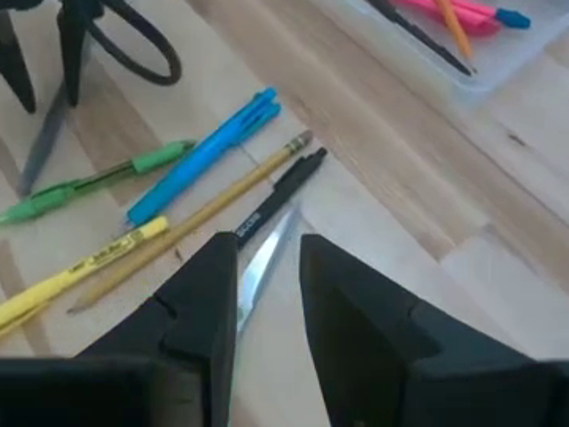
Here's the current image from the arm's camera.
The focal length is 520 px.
From the camera's perspective, is 'to the left of the green pen seen at (65, 192)' a wrong description of where the blue pen seen at (258, 113) is? Yes.
Suppose you tipped the photo onto its side so its top edge faced right. Which of the blue pen seen at (258, 113) or the green pen seen at (65, 192) would sit nearer the right edge? The blue pen.
If the arm picks up the green pen seen at (65, 192) and sets it down on the blue pen seen at (258, 113), is its sideways motion in the image rightward? Yes.
